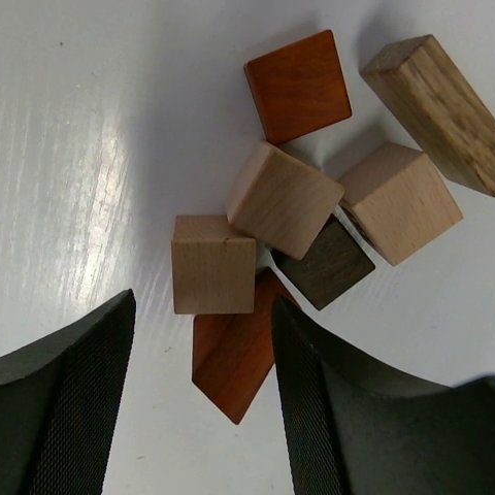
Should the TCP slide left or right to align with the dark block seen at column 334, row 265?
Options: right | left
right
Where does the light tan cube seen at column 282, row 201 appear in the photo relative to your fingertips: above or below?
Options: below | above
above
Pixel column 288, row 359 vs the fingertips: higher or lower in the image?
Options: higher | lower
lower
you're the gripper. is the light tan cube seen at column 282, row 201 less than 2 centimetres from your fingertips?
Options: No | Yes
No
